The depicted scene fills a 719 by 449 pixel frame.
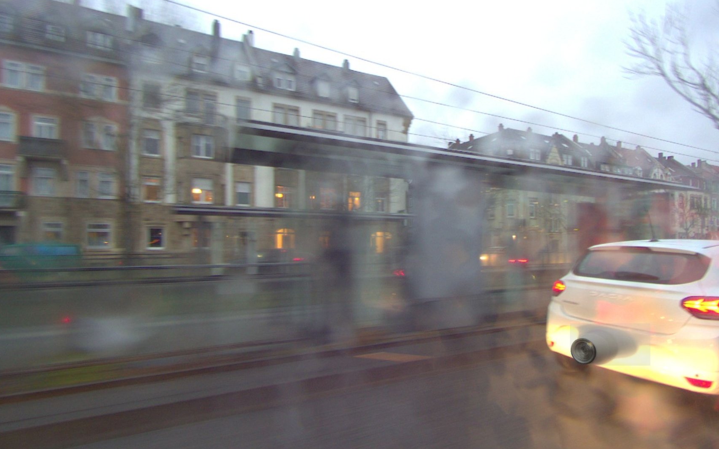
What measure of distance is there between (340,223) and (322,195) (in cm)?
48

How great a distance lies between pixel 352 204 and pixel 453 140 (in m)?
1.75

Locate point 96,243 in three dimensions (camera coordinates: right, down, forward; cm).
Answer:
(-1927, 136, 3168)

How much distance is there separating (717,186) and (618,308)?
11.1 meters

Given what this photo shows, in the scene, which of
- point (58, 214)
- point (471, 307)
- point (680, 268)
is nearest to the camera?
point (680, 268)

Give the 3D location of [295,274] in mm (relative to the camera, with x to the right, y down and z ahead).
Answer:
(-744, 556, 4908)

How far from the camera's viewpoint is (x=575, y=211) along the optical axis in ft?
26.1

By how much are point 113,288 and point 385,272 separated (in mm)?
9878

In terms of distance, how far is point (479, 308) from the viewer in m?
5.99

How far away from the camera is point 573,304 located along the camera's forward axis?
3.46m

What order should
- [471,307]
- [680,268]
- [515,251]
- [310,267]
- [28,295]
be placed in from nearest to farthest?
1. [680,268]
2. [310,267]
3. [471,307]
4. [515,251]
5. [28,295]

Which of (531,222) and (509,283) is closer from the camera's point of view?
(509,283)

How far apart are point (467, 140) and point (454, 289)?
2074 mm

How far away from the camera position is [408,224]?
5592 mm

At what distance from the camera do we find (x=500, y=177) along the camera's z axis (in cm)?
604

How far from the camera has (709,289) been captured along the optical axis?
10.4 feet

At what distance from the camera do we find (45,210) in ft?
99.8

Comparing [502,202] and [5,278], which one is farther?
[5,278]

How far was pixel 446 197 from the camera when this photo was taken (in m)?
5.85

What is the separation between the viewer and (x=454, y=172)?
19.4 feet

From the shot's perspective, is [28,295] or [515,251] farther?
[28,295]

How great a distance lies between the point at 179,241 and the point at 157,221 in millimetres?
2193

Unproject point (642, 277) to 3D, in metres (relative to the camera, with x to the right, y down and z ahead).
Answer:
(2.25, 0.40, 3.19)
